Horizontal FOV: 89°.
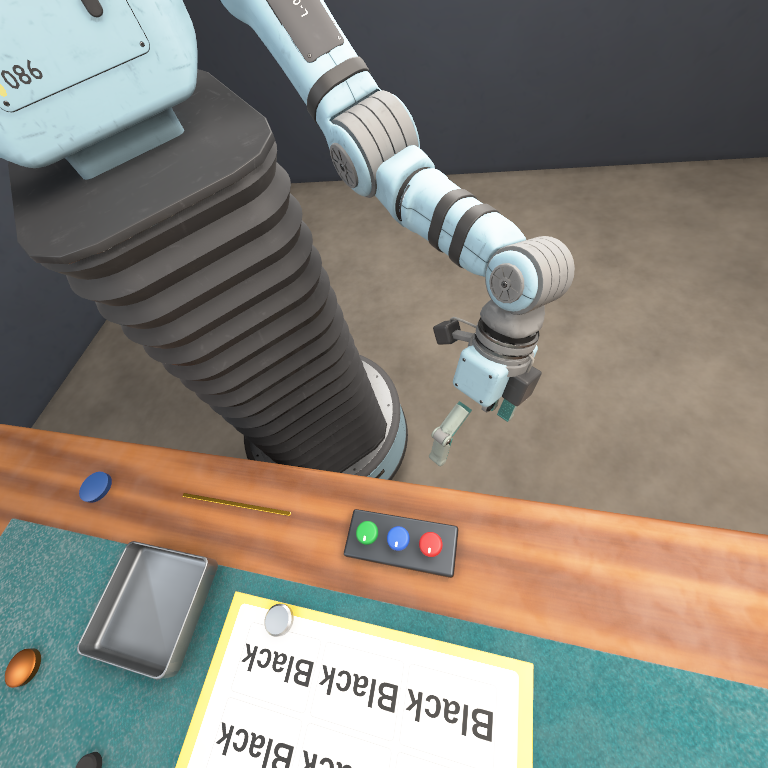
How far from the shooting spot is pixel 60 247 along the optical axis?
41.2 cm

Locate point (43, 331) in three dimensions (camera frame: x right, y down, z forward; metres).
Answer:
(-1.513, -0.233, 1.736)

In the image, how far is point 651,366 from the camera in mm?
1357

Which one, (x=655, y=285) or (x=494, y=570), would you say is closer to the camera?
(x=494, y=570)

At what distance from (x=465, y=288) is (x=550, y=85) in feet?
3.19

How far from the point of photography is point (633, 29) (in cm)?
151.0

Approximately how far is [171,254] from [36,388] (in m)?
1.81

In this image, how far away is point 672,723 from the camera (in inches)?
14.60

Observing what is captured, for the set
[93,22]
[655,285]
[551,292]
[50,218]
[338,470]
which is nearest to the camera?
[551,292]

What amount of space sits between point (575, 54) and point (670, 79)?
40.9 cm

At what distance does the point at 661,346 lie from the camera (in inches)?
54.71

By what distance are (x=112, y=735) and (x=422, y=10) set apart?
227.6 cm

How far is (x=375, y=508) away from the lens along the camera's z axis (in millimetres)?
530

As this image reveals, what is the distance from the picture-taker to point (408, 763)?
387mm

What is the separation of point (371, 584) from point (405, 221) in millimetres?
431

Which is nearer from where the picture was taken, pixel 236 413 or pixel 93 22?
pixel 93 22

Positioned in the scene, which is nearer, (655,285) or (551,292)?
(551,292)

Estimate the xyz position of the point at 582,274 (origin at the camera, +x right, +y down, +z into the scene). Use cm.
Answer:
(82.4, -45.5, 162.1)

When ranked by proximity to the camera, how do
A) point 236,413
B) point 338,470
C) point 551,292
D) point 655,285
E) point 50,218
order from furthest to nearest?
1. point 655,285
2. point 338,470
3. point 236,413
4. point 50,218
5. point 551,292

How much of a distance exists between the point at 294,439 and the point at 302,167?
1997 millimetres

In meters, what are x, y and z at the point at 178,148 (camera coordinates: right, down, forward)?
(-0.255, -0.293, 0.485)

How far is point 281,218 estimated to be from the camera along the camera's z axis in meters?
0.52

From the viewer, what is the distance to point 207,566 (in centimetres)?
49.7
